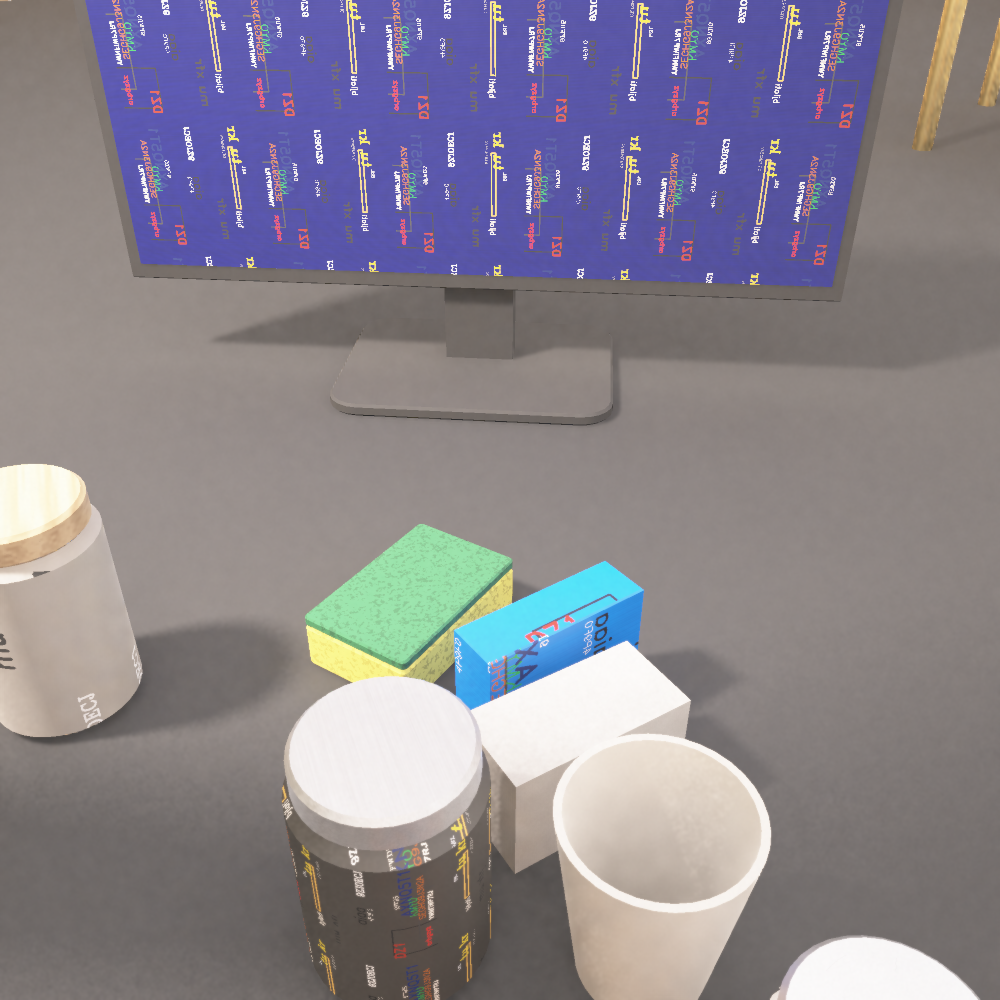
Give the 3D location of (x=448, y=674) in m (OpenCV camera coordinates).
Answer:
(-0.027, 0.091, 0.504)

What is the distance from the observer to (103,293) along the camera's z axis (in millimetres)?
945

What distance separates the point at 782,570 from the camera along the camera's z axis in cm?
57.8

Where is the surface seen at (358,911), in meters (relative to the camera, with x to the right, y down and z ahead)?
(-0.046, 0.135, 0.316)

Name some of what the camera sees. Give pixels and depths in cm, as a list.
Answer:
- monitor (491, 166): 70.3 cm
- sponge (408, 607): 49.8 cm

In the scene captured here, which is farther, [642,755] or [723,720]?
[723,720]

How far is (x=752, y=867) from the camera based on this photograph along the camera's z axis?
0.310 metres

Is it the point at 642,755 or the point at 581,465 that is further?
the point at 581,465

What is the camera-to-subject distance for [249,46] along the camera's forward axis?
673 mm

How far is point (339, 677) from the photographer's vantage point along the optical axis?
50.2 cm

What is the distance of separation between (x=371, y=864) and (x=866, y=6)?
0.608 m

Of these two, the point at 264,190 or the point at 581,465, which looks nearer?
the point at 581,465

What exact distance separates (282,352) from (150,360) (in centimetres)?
11.0

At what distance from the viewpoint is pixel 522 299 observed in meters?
0.933

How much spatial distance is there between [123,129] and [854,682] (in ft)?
2.059

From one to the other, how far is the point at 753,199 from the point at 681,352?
0.537ft

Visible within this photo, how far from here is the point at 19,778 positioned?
44.7 cm

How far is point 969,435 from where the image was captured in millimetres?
713
